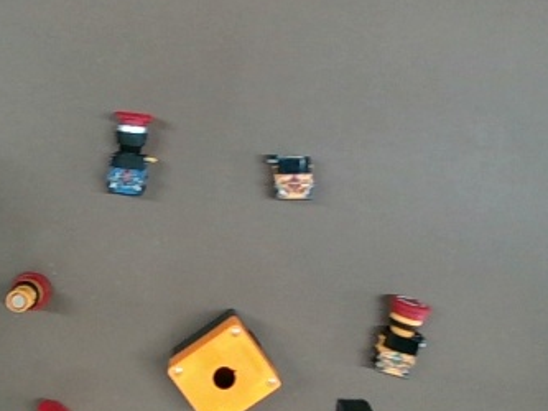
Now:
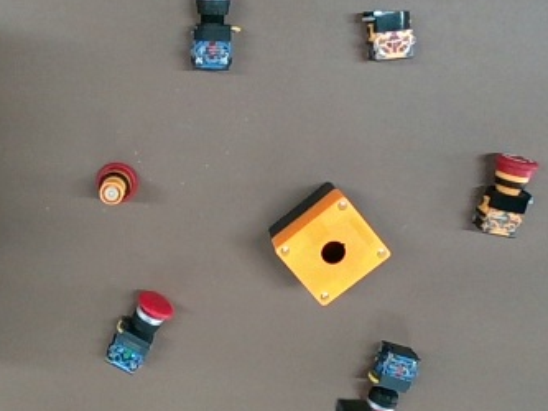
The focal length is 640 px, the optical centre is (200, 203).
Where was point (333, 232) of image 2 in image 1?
[225, 358]
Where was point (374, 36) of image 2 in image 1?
[276, 177]
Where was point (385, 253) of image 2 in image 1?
[275, 384]
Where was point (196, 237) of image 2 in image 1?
[101, 351]
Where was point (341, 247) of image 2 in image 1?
[232, 373]
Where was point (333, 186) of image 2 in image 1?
[234, 313]
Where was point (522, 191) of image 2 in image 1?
[416, 333]
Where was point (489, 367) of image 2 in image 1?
out of view
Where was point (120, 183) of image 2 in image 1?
[30, 292]
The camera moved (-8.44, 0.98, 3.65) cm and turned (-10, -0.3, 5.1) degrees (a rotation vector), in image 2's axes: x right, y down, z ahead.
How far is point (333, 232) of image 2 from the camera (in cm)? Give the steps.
In image 1: (225, 358)
Lens distortion: small
With the camera's turn undone = (225, 358) rotated by (10, 0.3, -5.1) degrees = (236, 241)
Disparity in x = 236 - 333 = -97 px
Pixels from centre = 236 - 200 = 36 px
Depth = (focal length · move right - pixels from centre · move ahead) / disparity = (640 · (-8.44) - 36 · 3.65) / (-97) = (-5401.6 - 131.4) / (-97) = -5533 / (-97) = 57.0 cm
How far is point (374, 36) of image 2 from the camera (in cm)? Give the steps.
In image 1: (276, 177)
Lens distortion: small
With the camera's turn undone = (276, 177) rotated by (10, 0.3, -5.1) degrees = (274, 56)
Disparity in x = 274 - 374 = -100 px
Pixels from centre = 274 - 200 = 74 px
Depth = (focal length · move right - pixels from centre · move ahead) / disparity = (640 · (-8.44) - 74 · 3.65) / (-100) = (-5401.6 - 270.1) / (-100) = -5671.7 / (-100) = 56.7 cm
